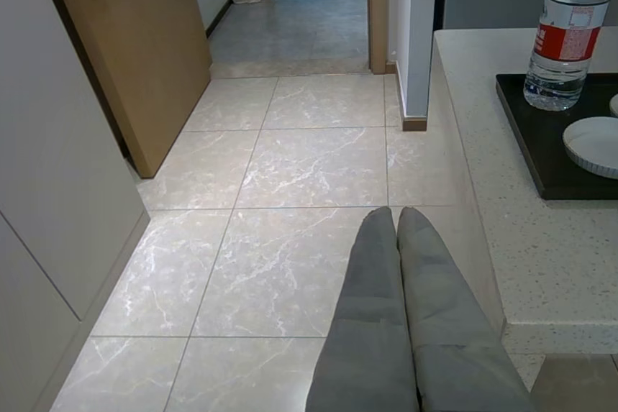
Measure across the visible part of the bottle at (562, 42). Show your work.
Actual span: about 6.2 cm
Opposite edges: (536, 36), (593, 50)
Span in the image = sqrt((593 - 536)^2 + (50 - 36)^2) = 59 px
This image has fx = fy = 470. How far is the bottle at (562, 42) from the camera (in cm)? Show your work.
Depth = focal length * actual span / span in the image = 470 * 6.2 / 59 = 49.4 cm
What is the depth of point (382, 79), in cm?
276.7
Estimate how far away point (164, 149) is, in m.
2.19
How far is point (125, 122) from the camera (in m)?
1.88
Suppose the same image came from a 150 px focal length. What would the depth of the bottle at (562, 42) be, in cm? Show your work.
Depth = focal length * actual span / span in the image = 150 * 6.2 / 59 = 15.8 cm
